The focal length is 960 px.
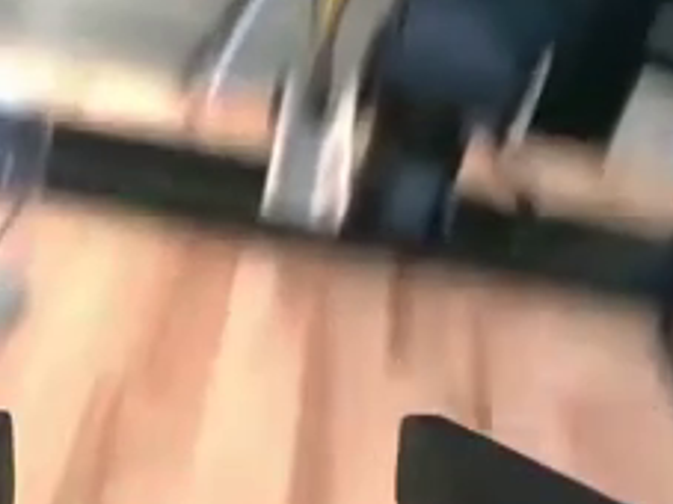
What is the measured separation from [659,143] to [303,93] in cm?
33.6

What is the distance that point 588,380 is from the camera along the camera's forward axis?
1.800 ft

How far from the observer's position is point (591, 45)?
34.78 inches

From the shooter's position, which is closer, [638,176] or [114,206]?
[114,206]

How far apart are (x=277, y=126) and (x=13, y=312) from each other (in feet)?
0.816

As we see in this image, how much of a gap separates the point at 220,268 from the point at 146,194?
0.235 ft

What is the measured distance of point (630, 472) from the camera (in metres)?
0.498

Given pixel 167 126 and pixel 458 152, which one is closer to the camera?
pixel 458 152

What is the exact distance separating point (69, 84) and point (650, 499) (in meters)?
0.463

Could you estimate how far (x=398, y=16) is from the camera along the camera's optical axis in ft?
1.674

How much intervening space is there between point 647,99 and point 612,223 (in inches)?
10.99

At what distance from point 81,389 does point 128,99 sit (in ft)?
0.968

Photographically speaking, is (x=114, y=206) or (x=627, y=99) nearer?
(x=114, y=206)

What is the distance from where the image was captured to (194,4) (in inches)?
119.60

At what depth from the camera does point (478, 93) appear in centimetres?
53.0

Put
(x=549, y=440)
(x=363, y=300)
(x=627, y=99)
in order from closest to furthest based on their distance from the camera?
(x=549, y=440) < (x=363, y=300) < (x=627, y=99)

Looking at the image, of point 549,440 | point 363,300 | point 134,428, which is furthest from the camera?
point 363,300

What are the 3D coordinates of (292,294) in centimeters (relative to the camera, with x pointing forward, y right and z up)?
(55.3, -2.7, -2.4)

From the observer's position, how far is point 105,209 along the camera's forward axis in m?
0.583

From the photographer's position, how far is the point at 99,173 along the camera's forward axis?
23.28 inches

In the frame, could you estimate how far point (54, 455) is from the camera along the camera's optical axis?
0.419m

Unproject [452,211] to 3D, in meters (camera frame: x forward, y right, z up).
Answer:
(0.618, 0.066, 0.024)

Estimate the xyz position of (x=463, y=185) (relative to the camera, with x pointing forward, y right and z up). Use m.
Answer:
(0.653, 0.077, 0.042)
